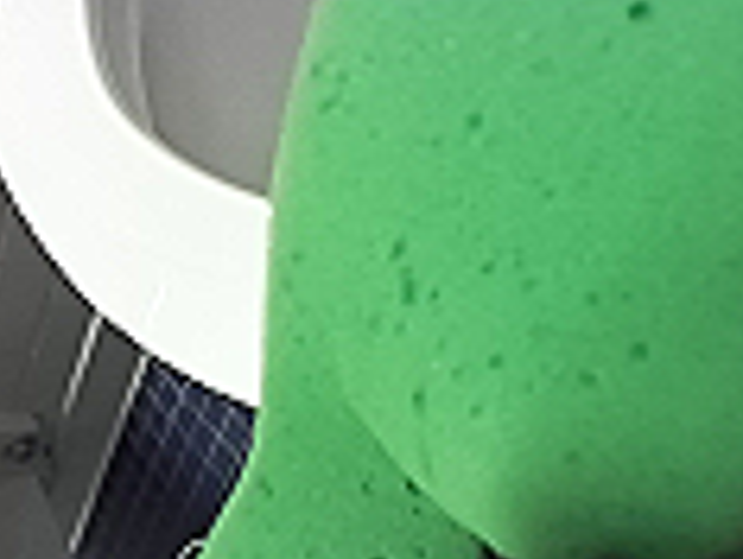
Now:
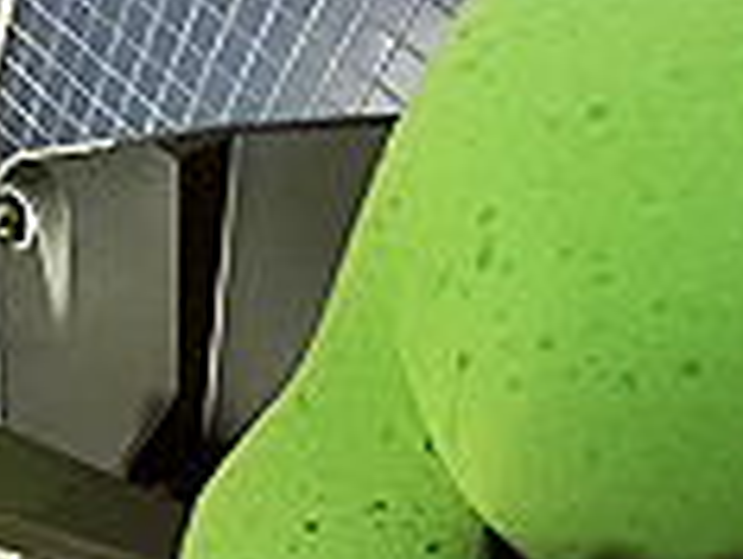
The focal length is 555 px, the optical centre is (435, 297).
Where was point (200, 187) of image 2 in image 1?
out of view
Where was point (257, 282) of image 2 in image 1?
out of view
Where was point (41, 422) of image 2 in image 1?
out of view
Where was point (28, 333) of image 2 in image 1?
out of view
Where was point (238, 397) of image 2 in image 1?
out of view
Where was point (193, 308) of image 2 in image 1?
out of view
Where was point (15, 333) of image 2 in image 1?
out of view
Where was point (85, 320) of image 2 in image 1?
out of view
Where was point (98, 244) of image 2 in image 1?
out of view
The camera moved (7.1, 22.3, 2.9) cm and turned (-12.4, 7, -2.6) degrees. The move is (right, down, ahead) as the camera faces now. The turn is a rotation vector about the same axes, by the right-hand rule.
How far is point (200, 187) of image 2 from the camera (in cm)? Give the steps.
Match in image 1: out of view, so can't triangulate
Estimated depth ≈ 41.9 cm
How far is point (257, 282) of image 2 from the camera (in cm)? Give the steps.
Match in image 1: out of view, so can't triangulate
Estimated depth ≈ 43.0 cm
